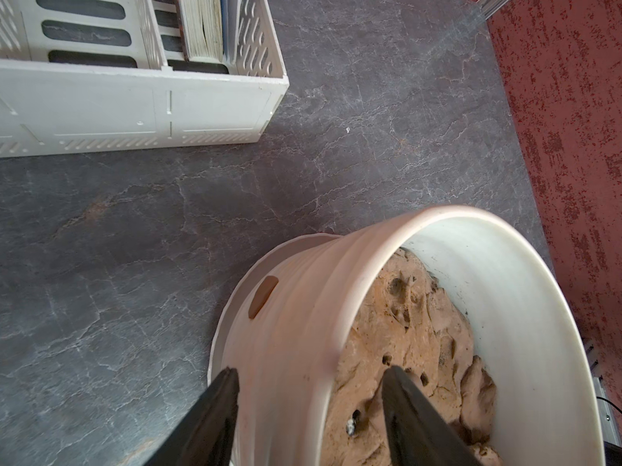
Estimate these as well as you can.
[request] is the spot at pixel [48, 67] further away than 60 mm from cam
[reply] Yes.
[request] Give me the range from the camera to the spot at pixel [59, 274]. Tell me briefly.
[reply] 184 mm or so.
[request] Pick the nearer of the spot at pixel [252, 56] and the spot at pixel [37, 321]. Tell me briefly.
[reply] The spot at pixel [37, 321] is in front.
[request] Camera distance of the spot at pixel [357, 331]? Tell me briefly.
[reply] Roughly 161 mm.
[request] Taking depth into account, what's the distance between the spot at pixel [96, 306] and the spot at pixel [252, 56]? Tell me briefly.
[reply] My estimate is 227 mm.
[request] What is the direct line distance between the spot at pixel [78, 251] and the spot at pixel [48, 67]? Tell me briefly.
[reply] About 116 mm apart.
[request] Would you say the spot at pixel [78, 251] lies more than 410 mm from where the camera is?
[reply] No.
